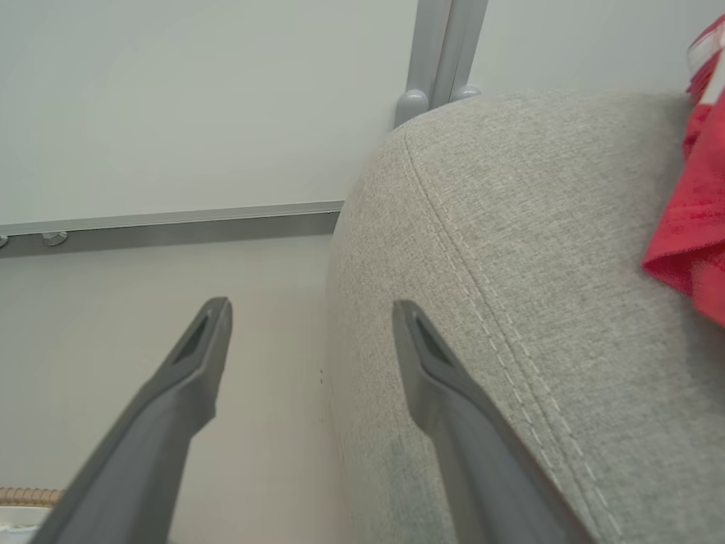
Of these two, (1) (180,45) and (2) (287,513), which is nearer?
(2) (287,513)

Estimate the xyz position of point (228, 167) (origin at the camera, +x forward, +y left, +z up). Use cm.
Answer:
(57.1, 19.2, 15.2)

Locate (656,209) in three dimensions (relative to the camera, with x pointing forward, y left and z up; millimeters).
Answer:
(165, -108, 22)

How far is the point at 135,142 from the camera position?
51.9cm

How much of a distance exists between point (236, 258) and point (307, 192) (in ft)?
0.551

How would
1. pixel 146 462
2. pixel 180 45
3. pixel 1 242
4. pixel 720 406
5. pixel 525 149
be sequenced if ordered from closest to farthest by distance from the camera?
pixel 146 462 → pixel 720 406 → pixel 525 149 → pixel 180 45 → pixel 1 242

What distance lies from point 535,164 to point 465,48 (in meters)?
0.405

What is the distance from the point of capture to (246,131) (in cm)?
54.3

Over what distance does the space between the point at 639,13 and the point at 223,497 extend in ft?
2.446

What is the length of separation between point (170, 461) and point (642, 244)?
16.4 cm

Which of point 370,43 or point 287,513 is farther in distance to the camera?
point 370,43

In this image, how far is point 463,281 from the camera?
0.563ft

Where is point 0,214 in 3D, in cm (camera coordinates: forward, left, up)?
(54.1, 55.6, 9.5)

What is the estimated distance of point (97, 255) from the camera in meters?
0.648

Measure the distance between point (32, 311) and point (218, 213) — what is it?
0.334m

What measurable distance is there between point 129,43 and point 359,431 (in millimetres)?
502

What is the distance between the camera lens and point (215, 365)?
88 millimetres

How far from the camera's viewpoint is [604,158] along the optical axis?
0.194 meters

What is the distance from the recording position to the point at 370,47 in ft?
1.668

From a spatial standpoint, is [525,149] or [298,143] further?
[298,143]

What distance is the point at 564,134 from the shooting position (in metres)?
0.214

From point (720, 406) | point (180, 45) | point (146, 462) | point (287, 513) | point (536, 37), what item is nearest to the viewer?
point (146, 462)

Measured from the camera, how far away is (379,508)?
173mm
